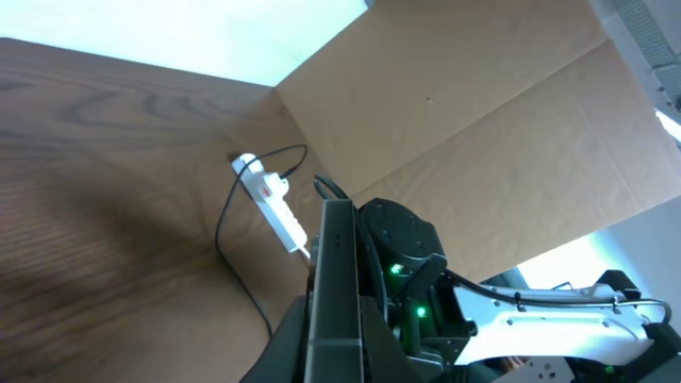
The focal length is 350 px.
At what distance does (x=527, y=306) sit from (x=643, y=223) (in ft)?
12.27

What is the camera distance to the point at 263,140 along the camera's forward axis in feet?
2.71

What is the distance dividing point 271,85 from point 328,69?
0.607 ft

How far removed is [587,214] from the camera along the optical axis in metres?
0.88

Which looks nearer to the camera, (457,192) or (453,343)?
(453,343)

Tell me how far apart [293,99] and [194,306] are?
752mm

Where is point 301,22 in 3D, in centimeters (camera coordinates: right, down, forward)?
(-9.7, -39.4, 80.3)

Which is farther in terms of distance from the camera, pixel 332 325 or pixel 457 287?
pixel 457 287

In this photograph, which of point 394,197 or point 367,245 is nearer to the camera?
point 367,245

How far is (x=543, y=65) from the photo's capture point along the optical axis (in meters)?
0.84

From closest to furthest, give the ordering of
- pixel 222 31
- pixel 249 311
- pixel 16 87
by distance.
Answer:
pixel 16 87 → pixel 249 311 → pixel 222 31

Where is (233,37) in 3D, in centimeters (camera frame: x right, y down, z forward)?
(-22.1, -31.0, 69.3)

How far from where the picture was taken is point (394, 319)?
0.27 meters

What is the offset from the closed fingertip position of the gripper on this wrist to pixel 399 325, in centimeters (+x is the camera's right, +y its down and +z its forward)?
(4.4, 6.9, 17.1)

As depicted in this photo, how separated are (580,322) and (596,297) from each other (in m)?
0.05

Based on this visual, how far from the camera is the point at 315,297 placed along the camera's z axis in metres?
0.08

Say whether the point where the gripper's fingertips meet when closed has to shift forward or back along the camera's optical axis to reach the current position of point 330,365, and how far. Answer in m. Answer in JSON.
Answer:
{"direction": "back", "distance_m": 0.029}

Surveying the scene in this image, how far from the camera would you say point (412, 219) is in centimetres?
26.3

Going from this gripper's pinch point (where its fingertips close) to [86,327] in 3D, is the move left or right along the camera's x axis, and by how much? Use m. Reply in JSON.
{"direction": "left", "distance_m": 0.235}

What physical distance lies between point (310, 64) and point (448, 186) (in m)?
0.53

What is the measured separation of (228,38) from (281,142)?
29.3cm

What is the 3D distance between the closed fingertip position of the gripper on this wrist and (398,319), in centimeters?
18.7

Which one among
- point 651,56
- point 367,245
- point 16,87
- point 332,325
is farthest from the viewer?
point 651,56

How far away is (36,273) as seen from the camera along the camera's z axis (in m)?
0.30

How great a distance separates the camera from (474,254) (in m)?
0.97

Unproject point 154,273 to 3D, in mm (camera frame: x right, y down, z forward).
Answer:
(-220, 96, 401)

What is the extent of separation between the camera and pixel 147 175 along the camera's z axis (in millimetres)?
469
